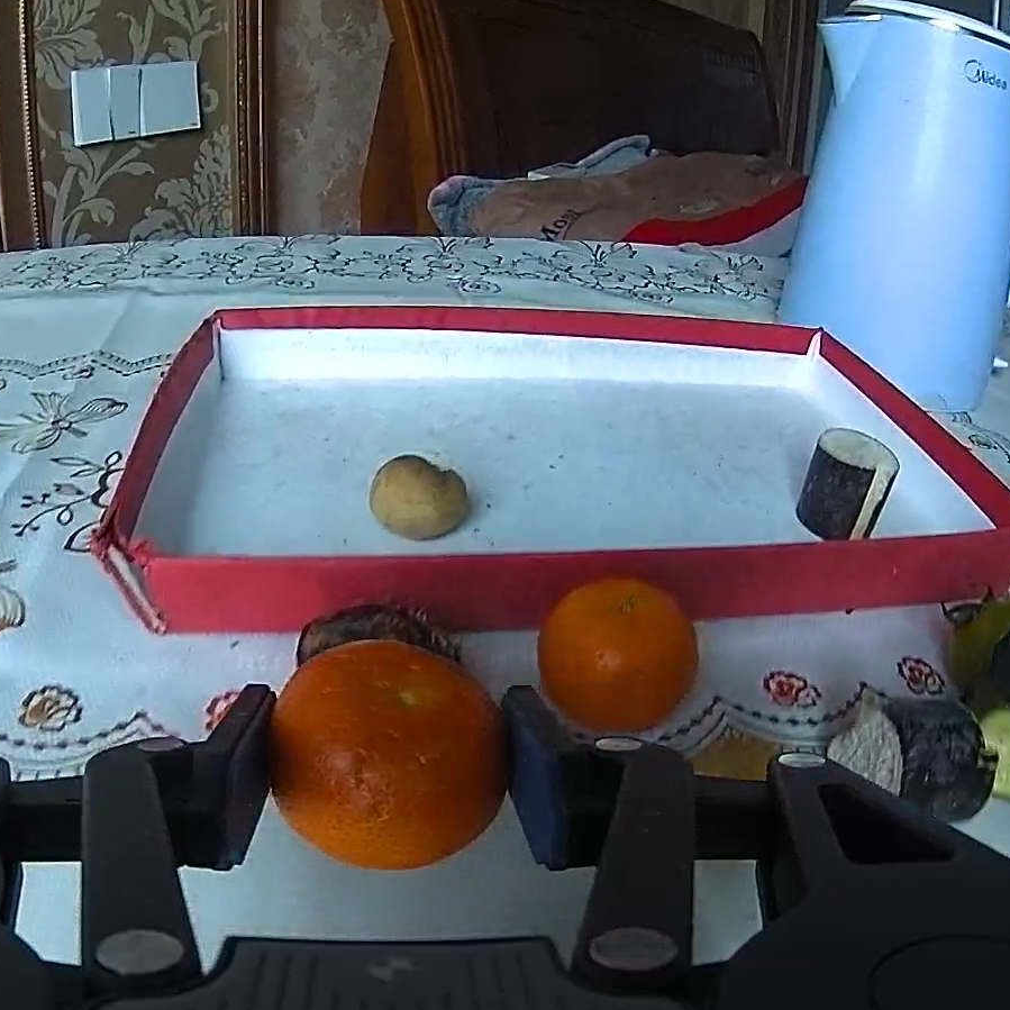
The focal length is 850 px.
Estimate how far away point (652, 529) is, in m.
0.29
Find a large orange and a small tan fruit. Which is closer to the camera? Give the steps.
Large orange: pixel (387, 740), depth: about 12.6 cm
Small tan fruit: pixel (418, 502), depth: about 27.1 cm
Comparison: 12.6 < 27.1
Closer: large orange
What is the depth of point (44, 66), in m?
0.78
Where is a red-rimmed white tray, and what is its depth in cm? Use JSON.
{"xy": [649, 447], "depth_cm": 34.4}
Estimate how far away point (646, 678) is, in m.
0.20
